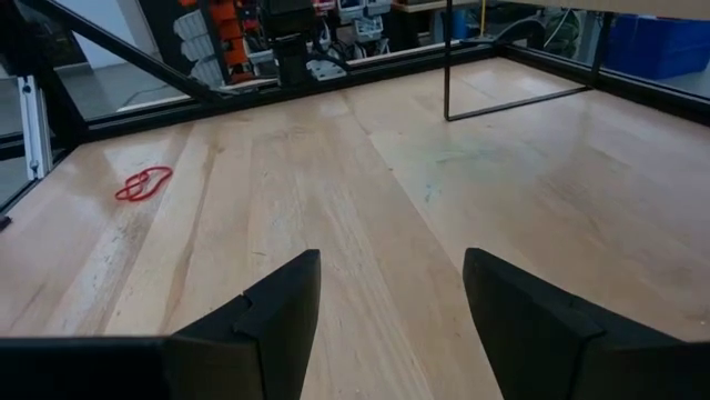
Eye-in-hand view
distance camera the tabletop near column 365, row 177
14.2 inches.
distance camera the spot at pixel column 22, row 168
20.3 inches.
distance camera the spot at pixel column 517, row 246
10.0 inches.
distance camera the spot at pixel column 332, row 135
18.1 inches.
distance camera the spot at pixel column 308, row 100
23.3 inches.
